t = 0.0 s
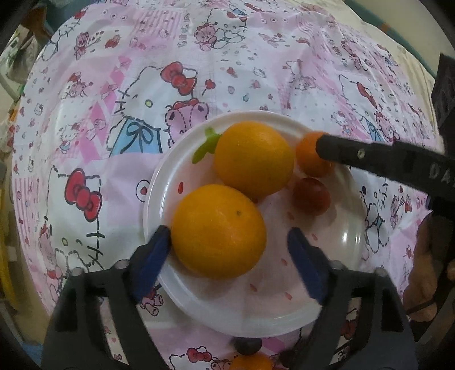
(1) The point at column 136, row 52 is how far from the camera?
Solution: 6.9 inches
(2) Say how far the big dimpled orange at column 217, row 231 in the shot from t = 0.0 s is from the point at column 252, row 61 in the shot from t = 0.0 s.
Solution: 8.0 inches
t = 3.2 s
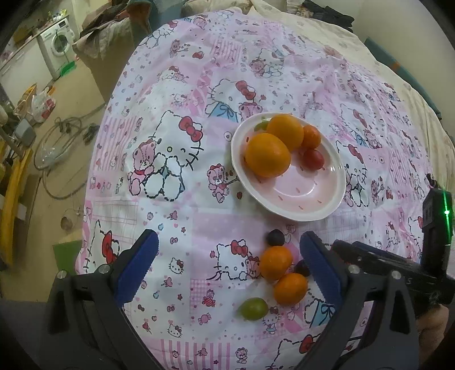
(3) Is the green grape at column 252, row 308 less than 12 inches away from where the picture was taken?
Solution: yes
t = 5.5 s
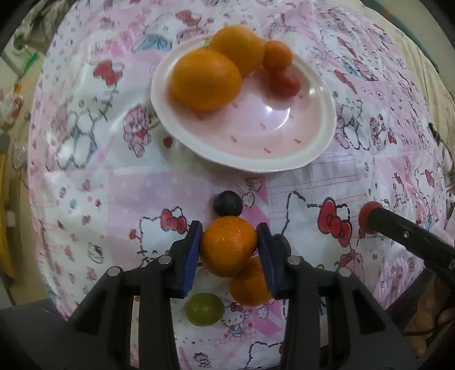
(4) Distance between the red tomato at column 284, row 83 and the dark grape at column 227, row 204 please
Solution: 5.6 inches
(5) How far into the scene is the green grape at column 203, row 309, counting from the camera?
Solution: 4.2 inches
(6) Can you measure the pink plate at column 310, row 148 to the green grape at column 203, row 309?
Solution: 6.5 inches
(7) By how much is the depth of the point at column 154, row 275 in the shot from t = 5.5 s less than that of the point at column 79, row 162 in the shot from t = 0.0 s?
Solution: 1.9 inches
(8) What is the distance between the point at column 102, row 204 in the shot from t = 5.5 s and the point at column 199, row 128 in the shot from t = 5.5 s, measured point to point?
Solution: 4.4 inches
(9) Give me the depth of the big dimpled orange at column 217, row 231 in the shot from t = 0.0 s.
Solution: 3.5 inches
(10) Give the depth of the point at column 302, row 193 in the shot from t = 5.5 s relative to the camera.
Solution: 6.3 inches
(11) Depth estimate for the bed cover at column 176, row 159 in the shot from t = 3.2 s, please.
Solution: 9.0 inches
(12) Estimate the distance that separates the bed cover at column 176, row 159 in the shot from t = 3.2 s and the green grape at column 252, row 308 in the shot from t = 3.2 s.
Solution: 8.2 inches
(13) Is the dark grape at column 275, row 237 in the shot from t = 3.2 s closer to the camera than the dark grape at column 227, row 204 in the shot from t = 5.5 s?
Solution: no
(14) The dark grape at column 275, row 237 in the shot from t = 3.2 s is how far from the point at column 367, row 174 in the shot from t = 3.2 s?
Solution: 9.8 inches
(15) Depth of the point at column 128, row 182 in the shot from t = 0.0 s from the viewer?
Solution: 5.0 inches
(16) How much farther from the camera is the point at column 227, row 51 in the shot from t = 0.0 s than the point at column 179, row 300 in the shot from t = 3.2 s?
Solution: 1.2 inches
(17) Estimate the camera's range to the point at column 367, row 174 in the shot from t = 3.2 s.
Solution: 10.8 inches
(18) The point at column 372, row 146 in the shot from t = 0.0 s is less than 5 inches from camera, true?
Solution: yes
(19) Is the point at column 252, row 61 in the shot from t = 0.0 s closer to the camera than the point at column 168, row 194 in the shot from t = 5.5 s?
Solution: no
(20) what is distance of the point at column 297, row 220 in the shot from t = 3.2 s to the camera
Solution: 7.9 inches
